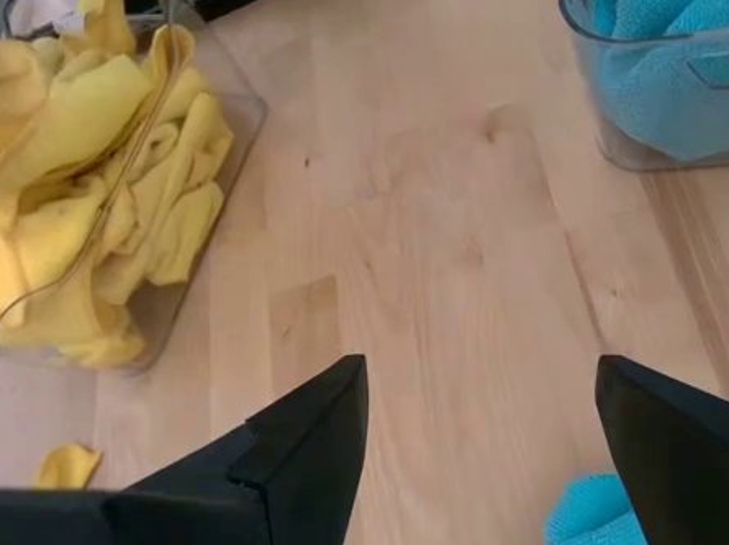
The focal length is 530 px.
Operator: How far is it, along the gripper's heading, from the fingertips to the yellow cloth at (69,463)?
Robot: 19 centimeters
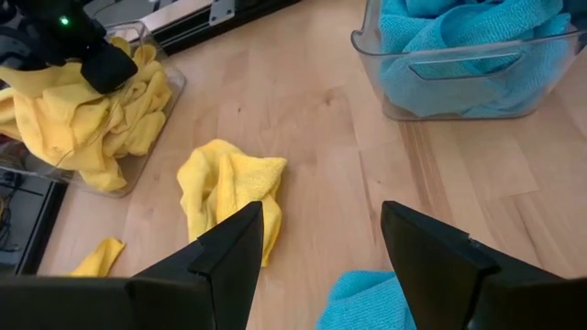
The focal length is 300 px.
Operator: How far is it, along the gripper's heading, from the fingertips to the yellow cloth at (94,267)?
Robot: 21 centimeters
